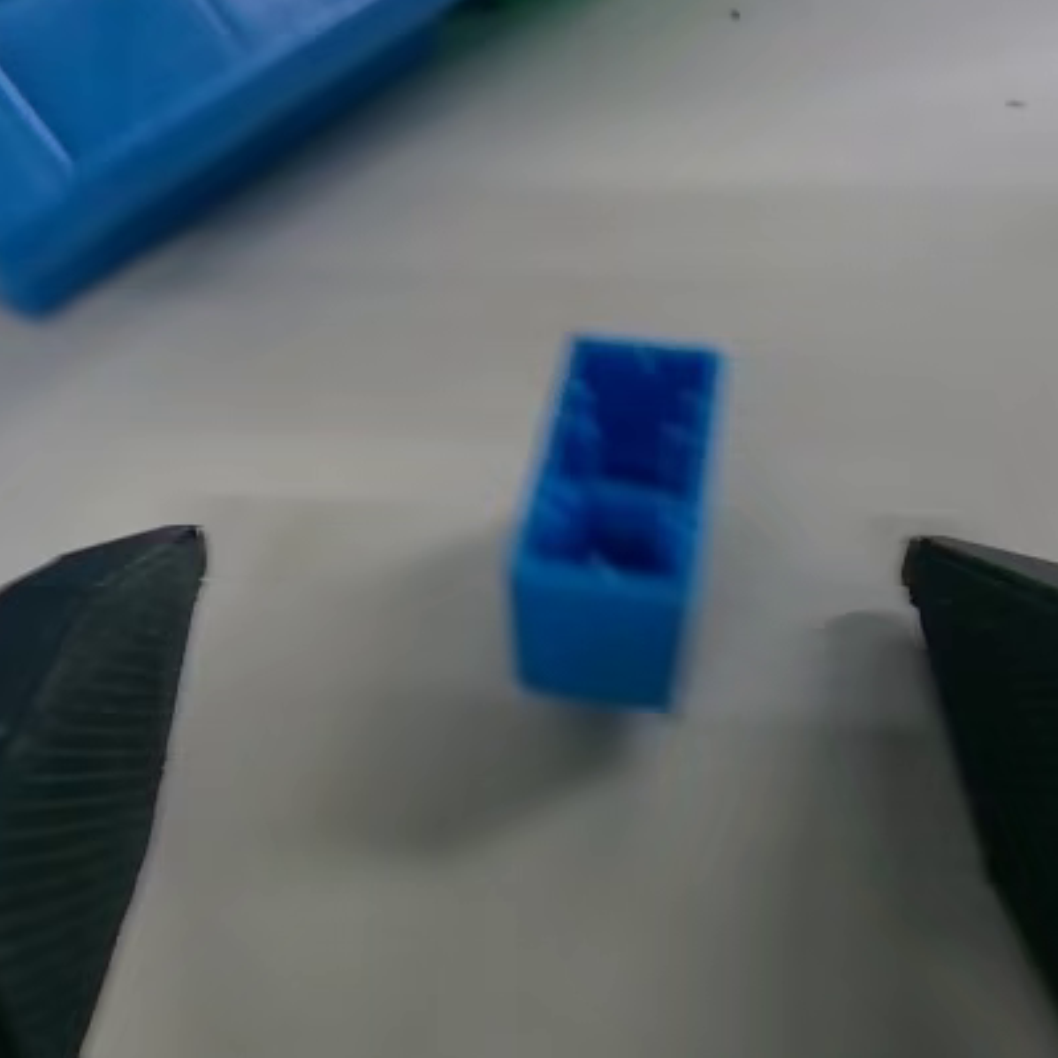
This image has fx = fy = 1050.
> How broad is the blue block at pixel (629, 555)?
Around 0.6 inches
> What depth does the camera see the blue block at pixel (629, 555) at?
Around 3.9 inches
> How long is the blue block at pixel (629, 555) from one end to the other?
Around 1.5 inches
